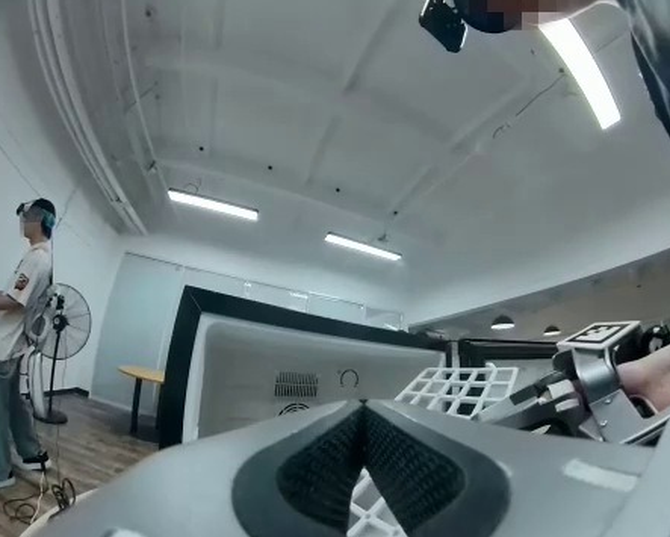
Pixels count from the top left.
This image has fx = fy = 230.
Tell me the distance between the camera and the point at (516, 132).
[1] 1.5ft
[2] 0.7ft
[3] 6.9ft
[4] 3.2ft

3

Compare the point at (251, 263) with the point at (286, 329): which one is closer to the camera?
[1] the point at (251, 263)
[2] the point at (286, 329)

2

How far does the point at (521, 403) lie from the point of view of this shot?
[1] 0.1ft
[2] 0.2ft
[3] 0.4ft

3

